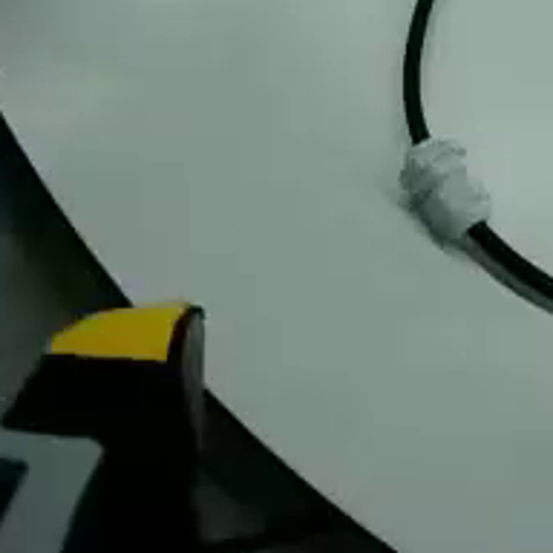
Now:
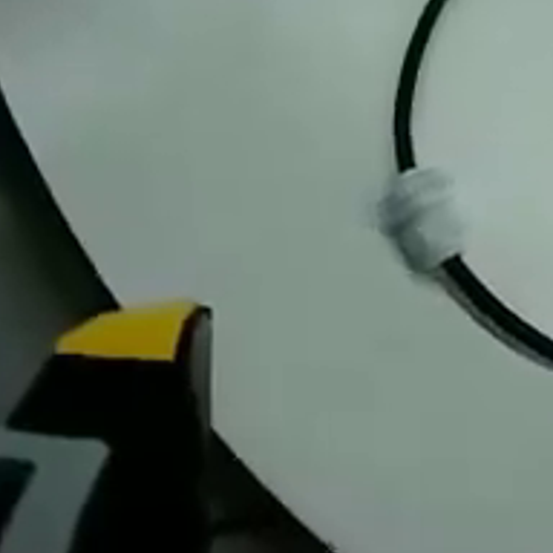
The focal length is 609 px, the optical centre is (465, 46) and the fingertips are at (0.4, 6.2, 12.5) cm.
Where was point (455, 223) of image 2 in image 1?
[476, 189]
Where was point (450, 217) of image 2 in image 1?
[470, 184]
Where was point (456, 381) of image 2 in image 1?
[493, 351]
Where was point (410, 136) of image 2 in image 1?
[421, 109]
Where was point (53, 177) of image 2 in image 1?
[54, 189]
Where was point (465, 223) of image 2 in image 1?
[485, 189]
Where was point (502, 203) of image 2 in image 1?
[518, 169]
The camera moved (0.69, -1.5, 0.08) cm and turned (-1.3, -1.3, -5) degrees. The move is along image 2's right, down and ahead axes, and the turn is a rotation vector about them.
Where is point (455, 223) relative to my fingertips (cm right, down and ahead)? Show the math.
Match in image 1: (476, 189)
Lens distortion: small
Corrected for the turn = (476, 189) rotated by (1.3, 1.3, 5) degrees = (478, 176)
Parallax in y = 176 - 223 = -47 px
Pixels from centre = 176 - 46 = 130 px
Depth = (focal length × move down - pixels from centre × move ahead) / parallax = (609 × (-1.5) - 130 × 0.08) / (-47) = (-913.5 - 10.4) / (-47) = -923.9 / (-47) = 19.7 cm
Right of the camera ≈ -0.3 cm
Down from the camera ≈ 5.9 cm
Offset = (right, down, depth) - fingertips = (-0.3, 5.9, 19.7) - (0.4, 6.2, 12.5) = (-0.7, -0.3, 7.2) cm
Between the fingers? no
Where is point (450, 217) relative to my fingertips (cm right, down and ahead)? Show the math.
Match in image 1: (470, 184)
Lens distortion: small
Corrected for the turn = (470, 184) rotated by (1.3, 1.3, 5) degrees = (472, 170)
Parallax in y = 170 - 217 = -47 px
Pixels from centre = 170 - 46 = 124 px
Depth = (focal length × move down - pixels from centre × move ahead) / parallax = (609 × (-1.5) - 124 × 0.08) / (-47) = (-913.5 - 9.92) / (-47) = -923.42 / (-47) = 19.6 cm
Right of the camera ≈ -0.5 cm
Down from the camera ≈ 5.7 cm
Offset = (right, down, depth) - fingertips = (-0.5, 5.7, 19.6) - (0.4, 6.2, 12.5) = (-0.9, -0.5, 7.1) cm
Between the fingers? no
